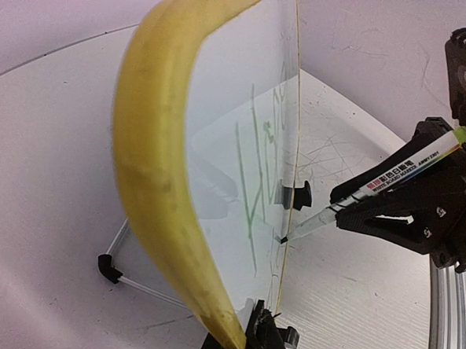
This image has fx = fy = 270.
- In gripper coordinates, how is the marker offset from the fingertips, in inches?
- Relative to the jaws and in their own frame, the marker is 4.7 inches to the right, 2.3 inches up and 2.3 inches forward.
